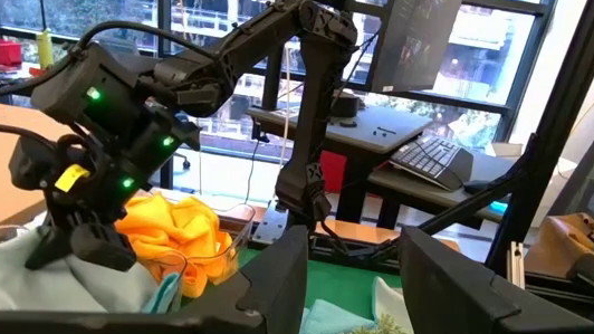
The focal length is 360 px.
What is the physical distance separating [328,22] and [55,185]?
14.95 inches

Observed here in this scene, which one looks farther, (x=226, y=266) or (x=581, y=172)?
(x=581, y=172)

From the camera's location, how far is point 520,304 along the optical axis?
0.058 meters

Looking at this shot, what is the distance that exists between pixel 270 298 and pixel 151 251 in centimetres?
43.7

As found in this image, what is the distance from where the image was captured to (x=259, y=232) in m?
0.688

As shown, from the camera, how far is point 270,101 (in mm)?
1154

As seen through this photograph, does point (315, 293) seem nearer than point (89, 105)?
No

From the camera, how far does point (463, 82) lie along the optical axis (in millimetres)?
3161

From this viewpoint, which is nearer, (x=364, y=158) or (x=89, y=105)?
(x=89, y=105)

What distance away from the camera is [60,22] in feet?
10.327

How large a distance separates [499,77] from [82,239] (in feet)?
11.636

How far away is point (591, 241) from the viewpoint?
1.029m

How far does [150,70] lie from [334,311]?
389 millimetres

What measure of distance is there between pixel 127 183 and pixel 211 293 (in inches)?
12.77

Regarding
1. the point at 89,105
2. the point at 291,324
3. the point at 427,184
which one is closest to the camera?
the point at 291,324

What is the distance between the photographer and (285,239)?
9.2 centimetres

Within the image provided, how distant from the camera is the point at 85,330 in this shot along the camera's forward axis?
35 millimetres

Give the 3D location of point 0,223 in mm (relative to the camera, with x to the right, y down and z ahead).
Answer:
(-487, 94, 604)

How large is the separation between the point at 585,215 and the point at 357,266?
0.968 meters

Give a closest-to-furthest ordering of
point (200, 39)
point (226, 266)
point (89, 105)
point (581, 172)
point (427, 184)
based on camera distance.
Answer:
point (89, 105) → point (226, 266) → point (427, 184) → point (581, 172) → point (200, 39)

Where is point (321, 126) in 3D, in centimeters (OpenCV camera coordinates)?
(3.9, -6.3, 57.6)

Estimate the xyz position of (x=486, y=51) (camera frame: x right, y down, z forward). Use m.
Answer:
(1.633, -0.990, 3.070)

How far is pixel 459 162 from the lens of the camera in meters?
1.071
